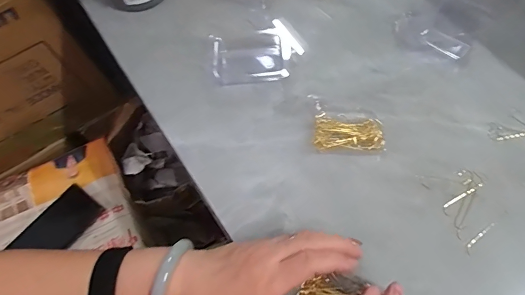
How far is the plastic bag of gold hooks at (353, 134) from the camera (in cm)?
40.8
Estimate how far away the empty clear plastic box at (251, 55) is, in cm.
46.2
